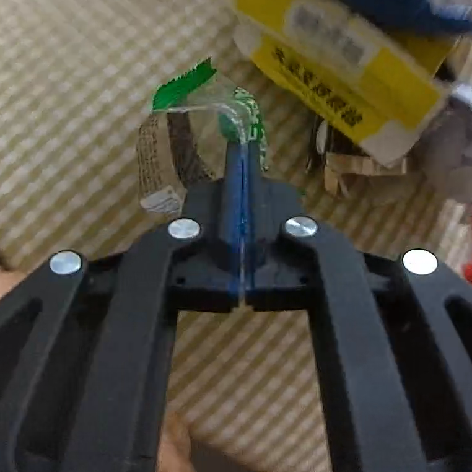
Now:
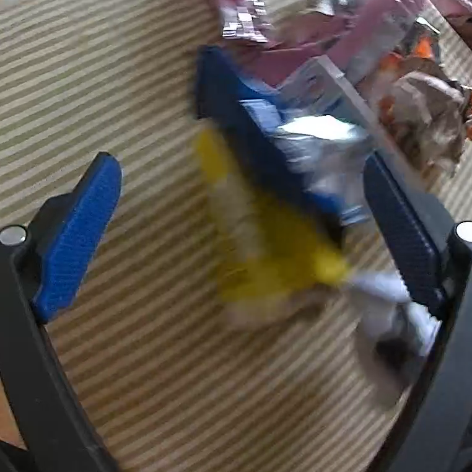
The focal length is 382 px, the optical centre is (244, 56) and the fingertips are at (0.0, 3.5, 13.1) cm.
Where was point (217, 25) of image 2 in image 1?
out of view
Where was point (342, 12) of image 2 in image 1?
out of view
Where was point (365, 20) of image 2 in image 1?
out of view
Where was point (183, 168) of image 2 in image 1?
[211, 49]
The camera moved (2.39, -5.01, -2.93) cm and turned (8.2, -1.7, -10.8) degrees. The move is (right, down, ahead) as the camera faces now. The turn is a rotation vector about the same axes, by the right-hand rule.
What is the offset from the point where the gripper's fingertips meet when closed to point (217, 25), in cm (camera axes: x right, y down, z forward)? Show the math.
Same point in image 1: out of view, so can't triangulate
Depth ≈ 32.5 cm
Right of the camera = (x − centre x) × depth ÷ focal length = (217 − 244) × 32.5 ÷ 382 = -2.3 cm
Down from the camera = (y − centre y) × depth ÷ focal length = (25 − 56) × 32.5 ÷ 382 = -2.6 cm
Offset = (right, down, depth) − fingertips = (-2.3, -2.6, 32.5) − (0.0, 3.5, 13.1) = (-2.3, -6.1, 19.4) cm
Would closing now pinch that exact spot? no
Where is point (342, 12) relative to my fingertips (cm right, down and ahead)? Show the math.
Same point in image 1: out of view, so can't triangulate
Depth ≈ 29.3 cm
Right of the camera ≈ 7.7 cm
Down from the camera ≈ -3.5 cm
Offset = (right, down, depth) − fingertips = (7.7, -3.5, 29.3) − (0.0, 3.5, 13.1) = (7.7, -7.0, 16.2) cm
Would closing now pinch that exact spot? no
